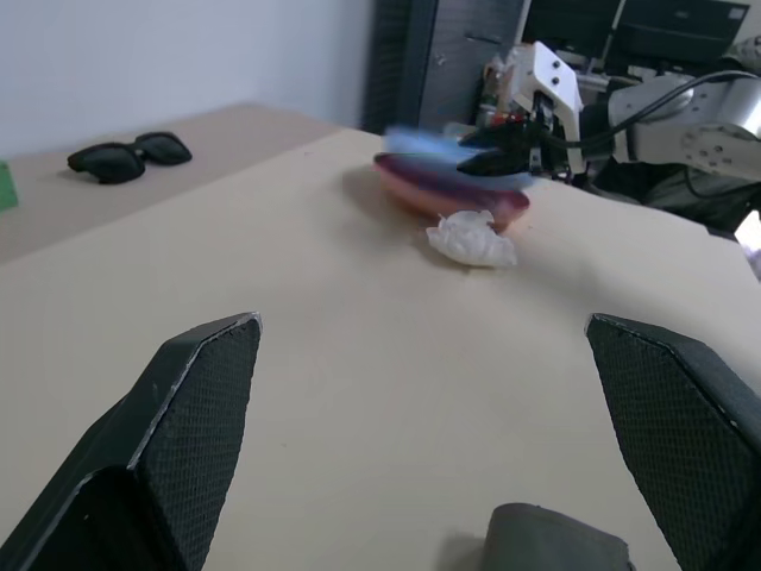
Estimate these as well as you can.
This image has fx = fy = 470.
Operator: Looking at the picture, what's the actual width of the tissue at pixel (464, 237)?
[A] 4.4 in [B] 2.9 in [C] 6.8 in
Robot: B
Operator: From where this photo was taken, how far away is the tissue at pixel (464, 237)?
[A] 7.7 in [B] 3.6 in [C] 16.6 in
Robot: C
